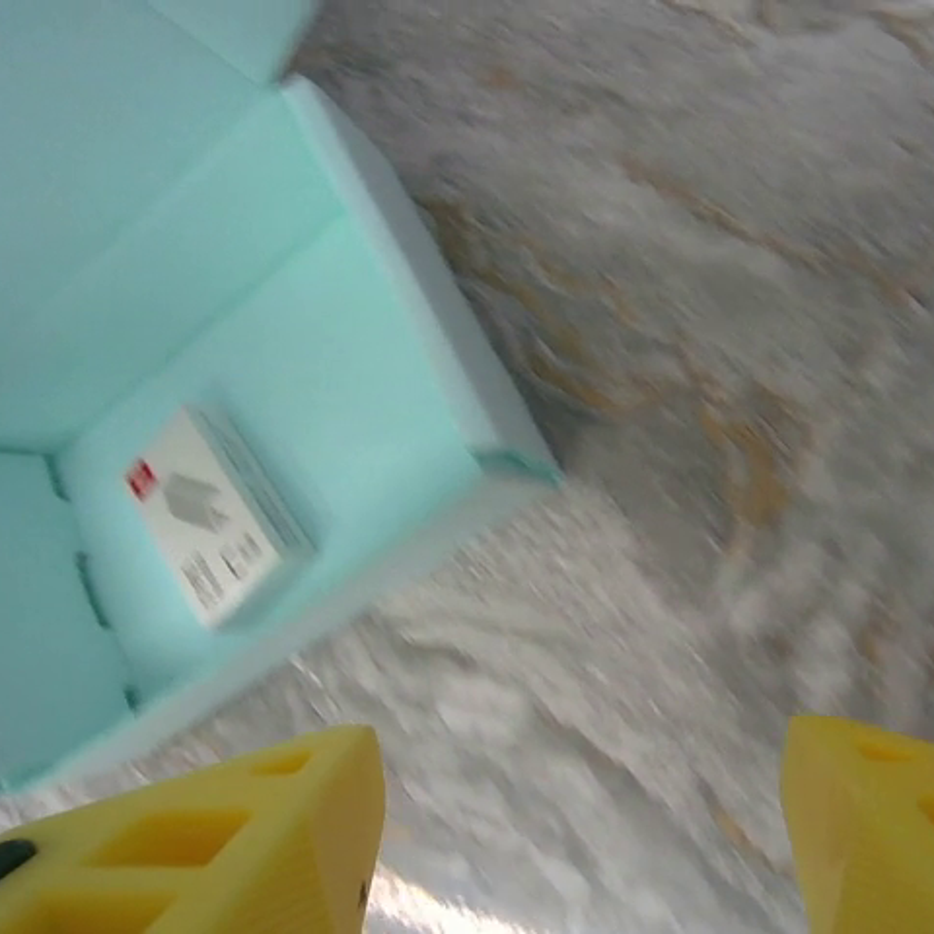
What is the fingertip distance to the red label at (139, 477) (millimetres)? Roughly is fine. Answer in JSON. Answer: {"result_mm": 166}
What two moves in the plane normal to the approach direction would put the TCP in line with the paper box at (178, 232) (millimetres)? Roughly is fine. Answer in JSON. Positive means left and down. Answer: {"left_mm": 101, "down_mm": -44}
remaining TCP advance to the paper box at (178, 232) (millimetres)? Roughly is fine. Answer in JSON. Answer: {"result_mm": 130}
